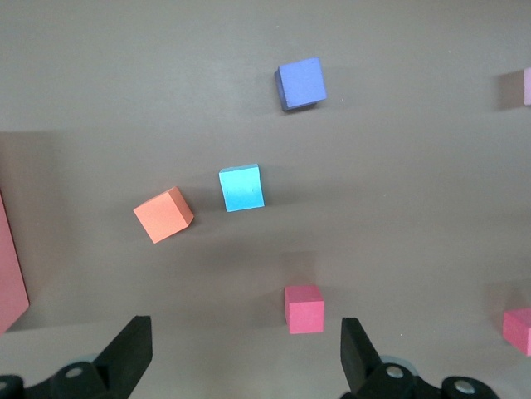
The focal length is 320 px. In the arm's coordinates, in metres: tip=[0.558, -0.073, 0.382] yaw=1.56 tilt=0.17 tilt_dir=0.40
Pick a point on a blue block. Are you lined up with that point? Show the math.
Blue block: at (241, 188)
Where the gripper would land: (246, 192)
Offset right in the picture ≈ -0.006 m
Offset up in the picture ≈ 0.007 m
Picture right, in the arm's axes = (cos(yaw), sin(yaw)) = (cos(1.56), sin(1.56)) = (0.011, 1.000)
Picture up, in the arm's axes = (-sin(yaw), cos(yaw)) = (-1.000, 0.011)
Move = offset right × picture right + offset up × picture up = -0.006 × (0.011, 1.000) + 0.007 × (-1.000, 0.011) = (-0.007, -0.006) m
Goal = tip + move = (0.558, -0.073) + (-0.007, -0.006) = (0.551, -0.079) m
Length of the move = √((-0.007)² + (-0.006)²) = 0.009 m
Lined up (within 0.02 m)? 0.009 < 0.02, so yes
